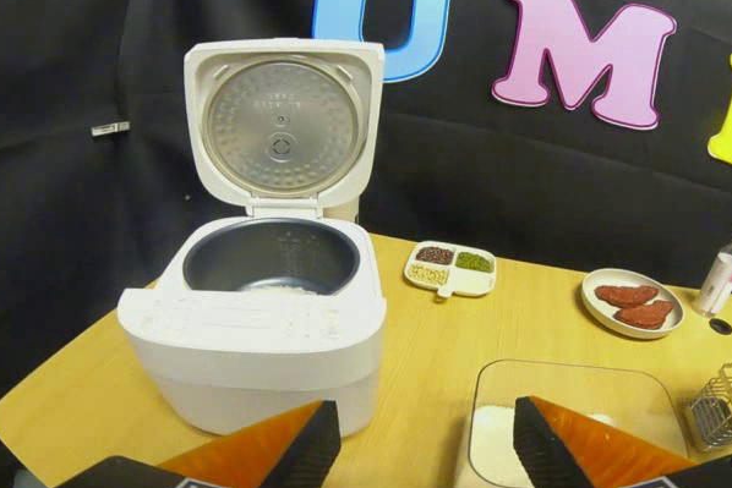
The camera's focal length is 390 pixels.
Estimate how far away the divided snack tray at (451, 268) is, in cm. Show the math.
Actual size ~ 16.0 cm
Opposite edges: (406, 263), (494, 282)
Size in pixels = sqrt((494 - 406)**2 + (282 - 263)**2) = 90 px
Distance = focal length * actual size / size in pixels = 390 * 16.0 / 90 = 69.3 cm
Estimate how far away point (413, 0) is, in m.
0.654
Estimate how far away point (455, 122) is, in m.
0.745
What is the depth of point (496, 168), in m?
0.766
